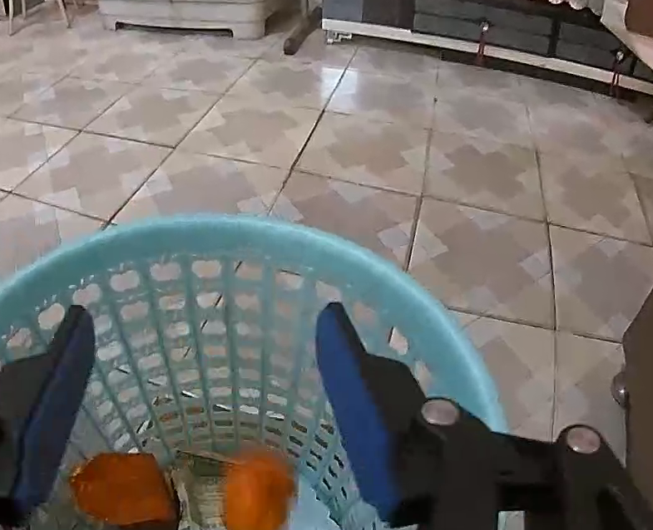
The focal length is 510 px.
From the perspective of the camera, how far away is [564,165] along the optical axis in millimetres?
1254

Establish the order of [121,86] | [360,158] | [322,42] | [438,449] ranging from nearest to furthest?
[438,449], [360,158], [121,86], [322,42]

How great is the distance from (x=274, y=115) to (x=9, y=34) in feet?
4.95

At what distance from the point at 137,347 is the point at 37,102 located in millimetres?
1425

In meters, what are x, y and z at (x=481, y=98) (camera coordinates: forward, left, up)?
(1.494, -0.502, 0.490)

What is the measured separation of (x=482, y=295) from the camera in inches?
36.50

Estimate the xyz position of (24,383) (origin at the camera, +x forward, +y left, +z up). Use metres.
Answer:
(0.077, 0.051, -0.023)

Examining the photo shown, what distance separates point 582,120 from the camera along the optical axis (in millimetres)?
1446

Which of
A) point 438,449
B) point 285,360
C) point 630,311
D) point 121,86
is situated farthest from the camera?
point 121,86

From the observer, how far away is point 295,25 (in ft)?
6.08

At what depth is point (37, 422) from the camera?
7.1cm

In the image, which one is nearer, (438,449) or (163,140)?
(438,449)

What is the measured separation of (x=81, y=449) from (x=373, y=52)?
5.538 feet

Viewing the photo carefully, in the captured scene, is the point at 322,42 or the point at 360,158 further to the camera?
the point at 322,42

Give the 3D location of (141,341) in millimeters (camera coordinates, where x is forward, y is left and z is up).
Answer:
(303, 112, -50)

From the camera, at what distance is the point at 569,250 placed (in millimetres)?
1023

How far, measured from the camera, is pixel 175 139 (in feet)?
4.04

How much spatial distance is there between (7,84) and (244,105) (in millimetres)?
894

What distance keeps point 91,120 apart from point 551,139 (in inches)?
52.07

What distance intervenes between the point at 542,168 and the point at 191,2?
4.398 feet

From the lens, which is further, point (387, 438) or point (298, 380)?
point (298, 380)

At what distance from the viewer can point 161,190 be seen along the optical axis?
108.3 centimetres

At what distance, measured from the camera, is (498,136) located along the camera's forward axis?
133.0cm
